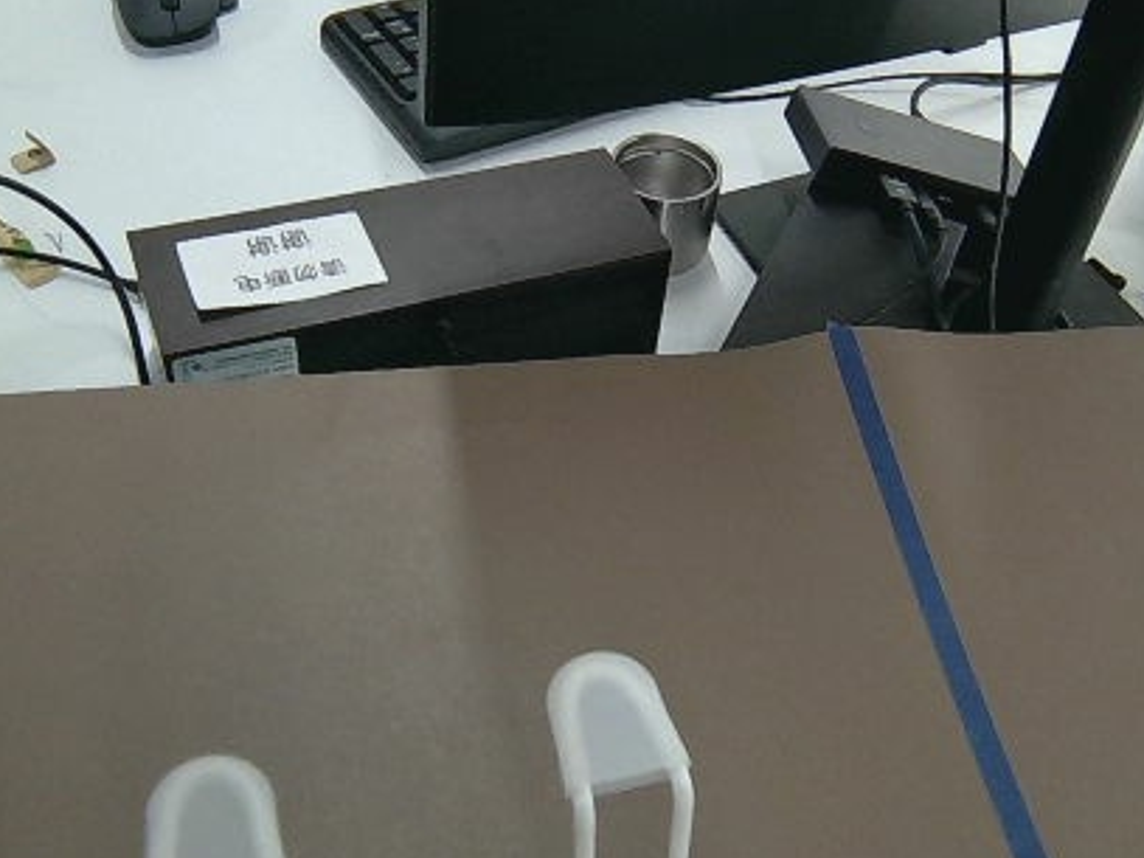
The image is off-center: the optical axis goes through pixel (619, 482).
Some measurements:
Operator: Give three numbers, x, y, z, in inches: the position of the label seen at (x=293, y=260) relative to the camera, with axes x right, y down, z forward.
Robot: (-5.5, -3.8, 22.1)
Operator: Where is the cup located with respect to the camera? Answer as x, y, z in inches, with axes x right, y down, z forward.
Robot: (1.2, -6.2, 26.5)
